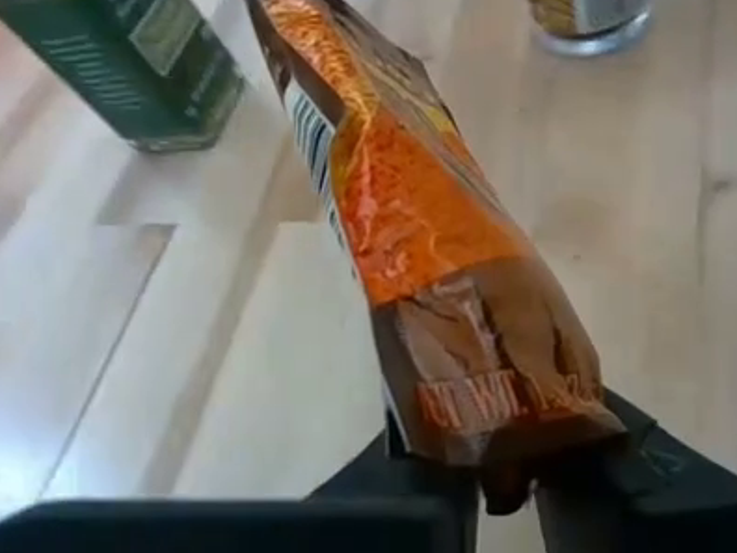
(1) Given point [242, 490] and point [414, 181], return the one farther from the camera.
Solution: point [242, 490]
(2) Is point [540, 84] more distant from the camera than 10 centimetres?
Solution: yes
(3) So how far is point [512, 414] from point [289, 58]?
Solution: 5.6 centimetres
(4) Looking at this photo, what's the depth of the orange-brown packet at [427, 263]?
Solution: 6.9 centimetres
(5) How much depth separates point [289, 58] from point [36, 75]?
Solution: 25.8 centimetres
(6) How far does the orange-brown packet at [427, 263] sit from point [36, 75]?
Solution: 34.5 centimetres
